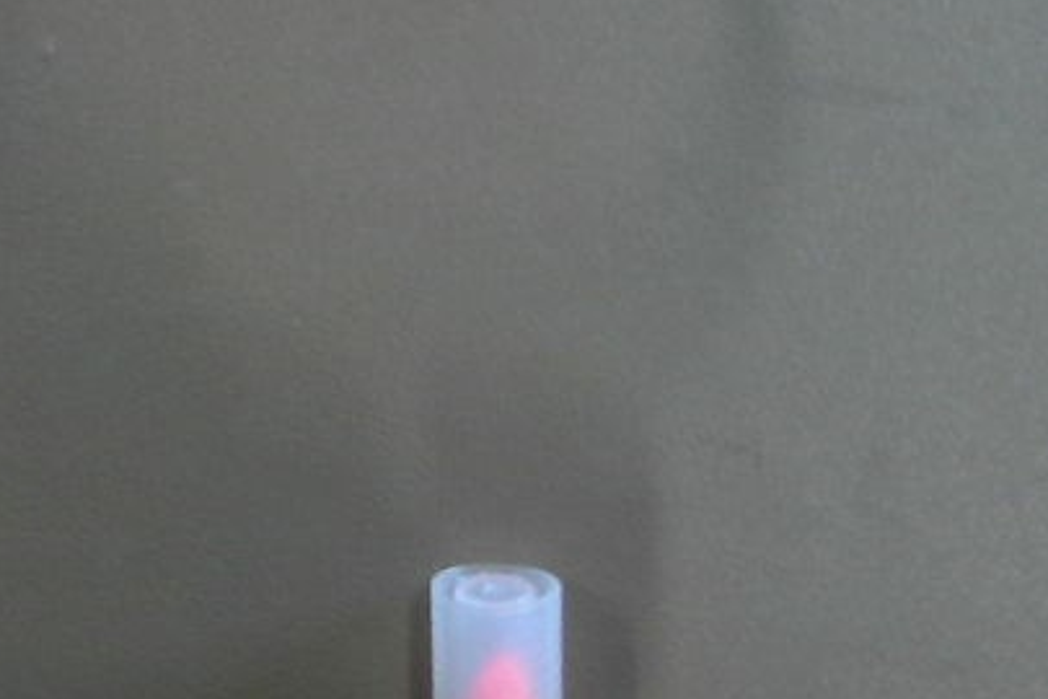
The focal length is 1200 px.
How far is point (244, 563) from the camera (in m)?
0.151
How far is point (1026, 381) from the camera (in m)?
0.147
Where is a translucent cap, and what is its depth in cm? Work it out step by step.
Position in the image: (498, 617)
Edges: (434, 676), (558, 674)
Size in the image = sqrt((558 - 434)^2 + (676 - 674)^2) = 124 px
Actual size ≈ 1.5 cm
Depth = focal length * actual size / size in the image = 1200 * 1.5 / 124 = 14.5 cm
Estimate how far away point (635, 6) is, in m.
0.148
